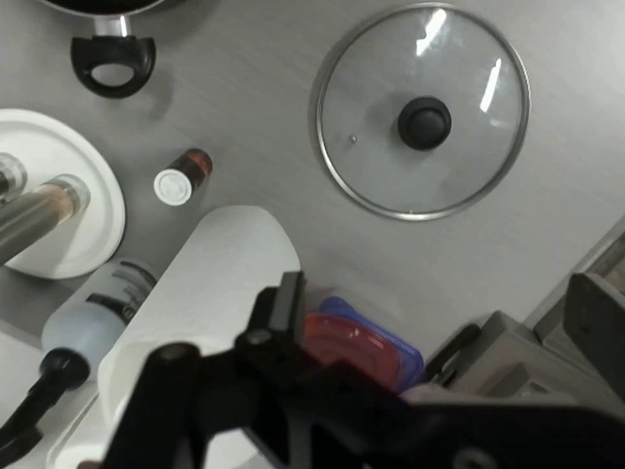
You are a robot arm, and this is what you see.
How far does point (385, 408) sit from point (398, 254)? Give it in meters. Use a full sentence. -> The actual distance between point (398, 254) and point (385, 408) is close to 0.562 metres.
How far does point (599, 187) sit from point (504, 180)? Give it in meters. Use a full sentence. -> The actual distance between point (504, 180) and point (599, 187) is close to 0.119 metres.
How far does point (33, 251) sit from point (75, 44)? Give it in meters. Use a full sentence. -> The actual distance between point (75, 44) and point (33, 251) is close to 0.337 metres.
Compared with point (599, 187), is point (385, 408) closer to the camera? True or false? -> true
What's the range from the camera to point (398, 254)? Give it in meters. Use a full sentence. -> The distance from the camera to point (398, 254) is 0.638 metres.
